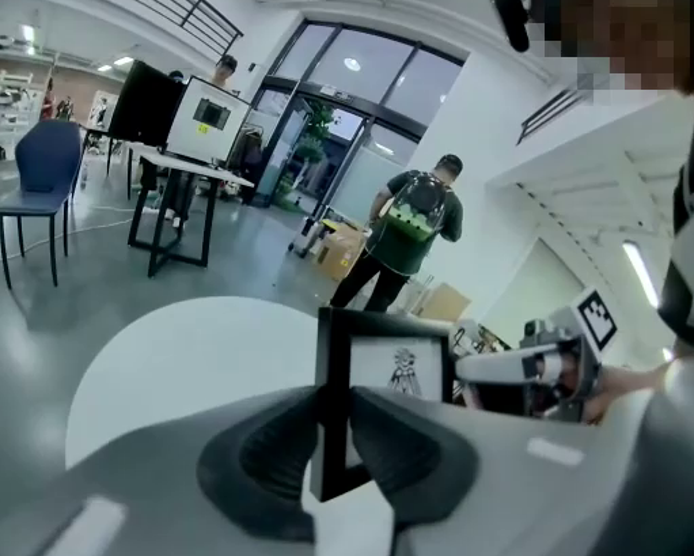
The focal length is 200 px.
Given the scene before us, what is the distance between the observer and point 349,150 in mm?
3321

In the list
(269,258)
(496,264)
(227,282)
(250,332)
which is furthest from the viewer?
(496,264)

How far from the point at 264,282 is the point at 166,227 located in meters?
1.235

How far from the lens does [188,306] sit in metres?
0.282

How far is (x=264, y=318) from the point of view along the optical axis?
14.70 inches

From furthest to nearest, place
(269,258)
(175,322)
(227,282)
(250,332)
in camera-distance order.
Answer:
(269,258)
(227,282)
(250,332)
(175,322)

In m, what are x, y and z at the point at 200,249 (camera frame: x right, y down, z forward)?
(-1.402, -0.285, 1.691)

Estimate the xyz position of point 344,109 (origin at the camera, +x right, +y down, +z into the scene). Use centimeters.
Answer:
(-0.8, -308.0, 315.8)

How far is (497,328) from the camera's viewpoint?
3.405 metres

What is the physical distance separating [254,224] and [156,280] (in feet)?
7.339

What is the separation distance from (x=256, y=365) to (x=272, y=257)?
2297 mm

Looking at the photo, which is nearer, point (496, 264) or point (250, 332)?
point (250, 332)

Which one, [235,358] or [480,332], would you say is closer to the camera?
[235,358]

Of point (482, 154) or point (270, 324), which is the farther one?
point (482, 154)

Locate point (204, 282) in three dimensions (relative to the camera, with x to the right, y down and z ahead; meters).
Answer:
(-1.088, 0.026, 1.363)

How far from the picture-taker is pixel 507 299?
3.235 meters

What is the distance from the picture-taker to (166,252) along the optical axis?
4.100 ft

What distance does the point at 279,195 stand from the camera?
4.864 metres

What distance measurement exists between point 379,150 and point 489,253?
8.305 ft

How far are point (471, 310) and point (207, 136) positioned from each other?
13.355 feet

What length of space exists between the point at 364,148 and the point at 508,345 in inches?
182.82

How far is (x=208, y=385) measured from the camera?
0.208 meters

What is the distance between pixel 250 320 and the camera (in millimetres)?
348
